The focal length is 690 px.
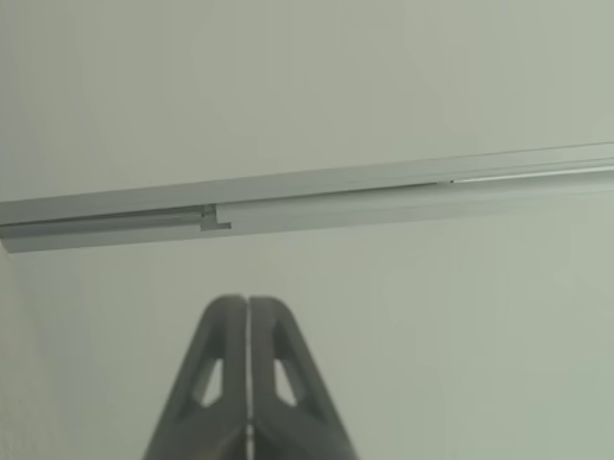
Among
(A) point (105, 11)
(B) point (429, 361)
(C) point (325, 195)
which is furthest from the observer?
(B) point (429, 361)

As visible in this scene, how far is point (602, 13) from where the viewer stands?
577 millimetres

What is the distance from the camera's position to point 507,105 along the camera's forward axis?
2.036 ft

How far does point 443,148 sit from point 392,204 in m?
0.07

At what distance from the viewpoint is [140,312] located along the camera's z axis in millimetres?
729

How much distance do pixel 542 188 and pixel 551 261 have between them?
0.329 ft

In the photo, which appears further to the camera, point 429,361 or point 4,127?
point 429,361

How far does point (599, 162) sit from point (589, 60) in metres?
0.10

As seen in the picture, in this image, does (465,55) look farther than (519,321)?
No

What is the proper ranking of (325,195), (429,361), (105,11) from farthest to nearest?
(429,361), (325,195), (105,11)

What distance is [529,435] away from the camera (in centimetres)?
86.3

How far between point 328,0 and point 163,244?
0.937ft

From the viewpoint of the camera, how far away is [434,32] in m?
0.59

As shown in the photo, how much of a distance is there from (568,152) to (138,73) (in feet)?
1.29

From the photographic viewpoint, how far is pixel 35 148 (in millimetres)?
629

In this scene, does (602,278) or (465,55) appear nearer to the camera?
(465,55)

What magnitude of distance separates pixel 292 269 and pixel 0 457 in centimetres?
38.3

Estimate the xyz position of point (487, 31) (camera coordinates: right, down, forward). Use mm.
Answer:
(150, -166, 586)

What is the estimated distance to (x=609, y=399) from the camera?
84.3cm

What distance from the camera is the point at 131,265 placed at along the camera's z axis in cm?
69.7

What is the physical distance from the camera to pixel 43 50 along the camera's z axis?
0.58 m

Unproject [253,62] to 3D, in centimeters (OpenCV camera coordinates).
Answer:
(-4.7, -14.4, 59.0)

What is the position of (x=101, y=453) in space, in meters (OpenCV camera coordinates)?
(-0.254, 0.276, 0.837)
